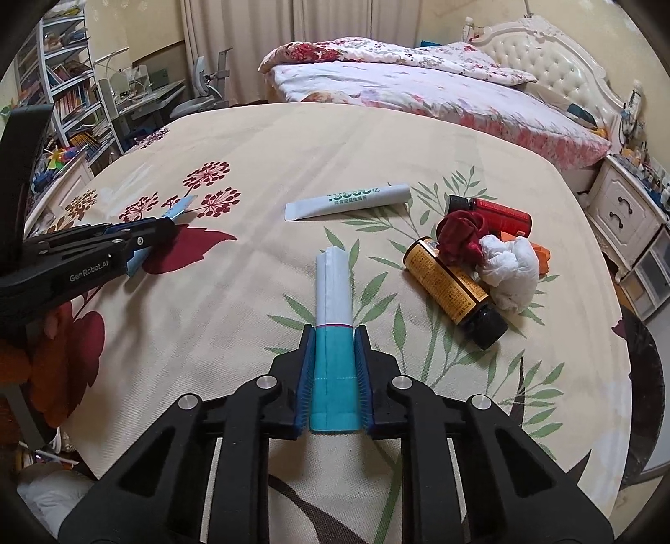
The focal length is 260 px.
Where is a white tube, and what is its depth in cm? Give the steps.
Location: (348, 202)
Endpoints: (284, 211), (410, 191)
Span in the image = sqrt((410 - 284)**2 + (211 - 191)**2) = 128 px
True span ~ 9.6 cm
Depth = focal length * true span / span in the image = 260 * 9.6 / 128 = 19.5 cm
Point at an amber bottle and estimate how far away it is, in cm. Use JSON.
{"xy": [450, 289], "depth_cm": 12.5}
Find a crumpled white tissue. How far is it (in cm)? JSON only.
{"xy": [511, 272], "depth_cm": 11.2}
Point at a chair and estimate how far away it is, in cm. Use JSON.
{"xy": [201, 96], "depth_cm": 164.6}
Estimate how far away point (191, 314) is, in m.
0.139
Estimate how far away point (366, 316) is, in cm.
13.8
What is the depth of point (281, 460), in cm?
9.2
